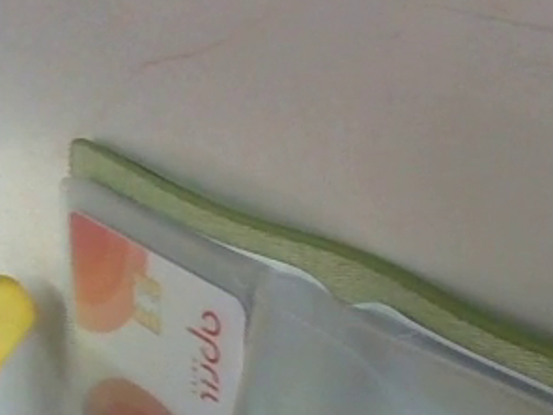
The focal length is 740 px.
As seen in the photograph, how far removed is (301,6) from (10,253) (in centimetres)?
12.9

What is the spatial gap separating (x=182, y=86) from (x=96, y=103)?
0.099 ft

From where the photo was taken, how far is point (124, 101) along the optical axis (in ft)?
0.519

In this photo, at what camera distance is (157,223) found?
0.146 metres

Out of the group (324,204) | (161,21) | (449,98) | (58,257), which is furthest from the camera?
(58,257)

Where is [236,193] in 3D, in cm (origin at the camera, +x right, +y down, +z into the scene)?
(-0.7, -0.2, 13.9)

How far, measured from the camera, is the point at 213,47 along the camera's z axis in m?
0.136

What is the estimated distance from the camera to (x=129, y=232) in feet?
0.491

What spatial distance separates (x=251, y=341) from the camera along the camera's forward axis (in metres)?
0.130

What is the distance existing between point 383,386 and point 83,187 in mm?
83

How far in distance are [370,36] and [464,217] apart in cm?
3.0

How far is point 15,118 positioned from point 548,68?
14.1cm

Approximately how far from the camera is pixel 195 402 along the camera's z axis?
0.143 m

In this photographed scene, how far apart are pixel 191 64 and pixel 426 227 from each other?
0.187 ft

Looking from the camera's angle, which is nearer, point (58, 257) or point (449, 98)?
point (449, 98)

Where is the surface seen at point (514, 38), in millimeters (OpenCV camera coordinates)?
(31, -22, 94)

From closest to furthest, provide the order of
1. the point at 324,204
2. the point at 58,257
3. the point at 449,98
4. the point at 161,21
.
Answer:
the point at 449,98 < the point at 324,204 < the point at 161,21 < the point at 58,257

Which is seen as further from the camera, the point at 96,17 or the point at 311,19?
the point at 96,17

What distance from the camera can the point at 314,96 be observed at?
0.396ft

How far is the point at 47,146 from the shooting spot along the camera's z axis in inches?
7.28

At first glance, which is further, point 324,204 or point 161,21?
point 161,21

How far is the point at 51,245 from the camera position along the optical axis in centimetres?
19.5

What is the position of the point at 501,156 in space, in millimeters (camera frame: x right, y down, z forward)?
(31, -7, 98)
